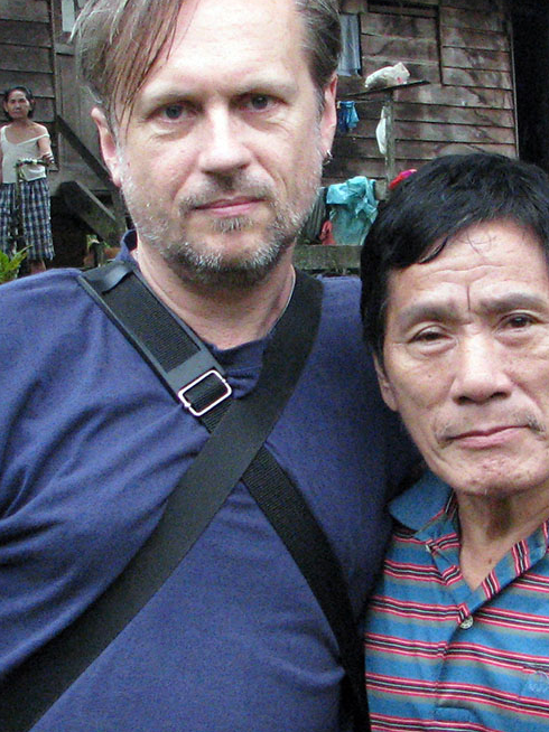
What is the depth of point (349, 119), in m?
13.664
